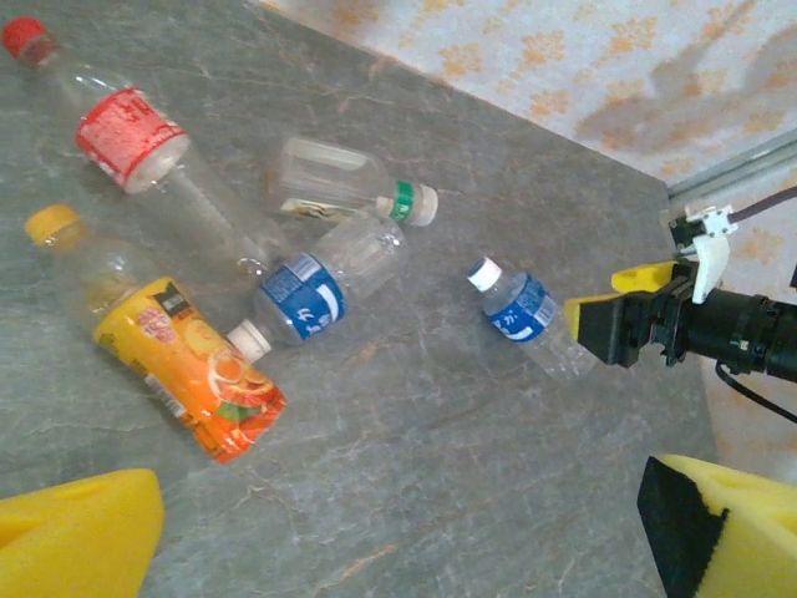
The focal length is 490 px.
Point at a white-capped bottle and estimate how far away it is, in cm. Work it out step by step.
Position in the image: (518, 305)
Endpoints: (477, 264), (586, 373)
Size in pixels = √((586 - 477)² + (373 - 264)²) = 154 px
Real size ≈ 16.6 cm
Depth = focal length × real size / size in pixels = 490 × 16.6 / 154 = 52.8 cm
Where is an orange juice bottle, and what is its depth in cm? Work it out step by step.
Position in the image: (137, 312)
Endpoints: (37, 213), (260, 434)
Size in pixels = √((260 - 37)² + (434 - 213)²) = 314 px
Real size ≈ 20.1 cm
Depth = focal length × real size / size in pixels = 490 × 20.1 / 314 = 31.4 cm
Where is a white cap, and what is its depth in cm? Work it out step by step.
Position in the image: (247, 339)
Endpoints: (236, 326), (261, 355)
Size in pixels = √((261 - 236)² + (355 - 326)²) = 38 px
Real size ≈ 2.9 cm
Depth = focal length × real size / size in pixels = 490 × 2.9 / 38 = 37.4 cm
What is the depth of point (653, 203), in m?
0.78
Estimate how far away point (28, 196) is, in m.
0.35
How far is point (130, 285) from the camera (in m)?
0.32
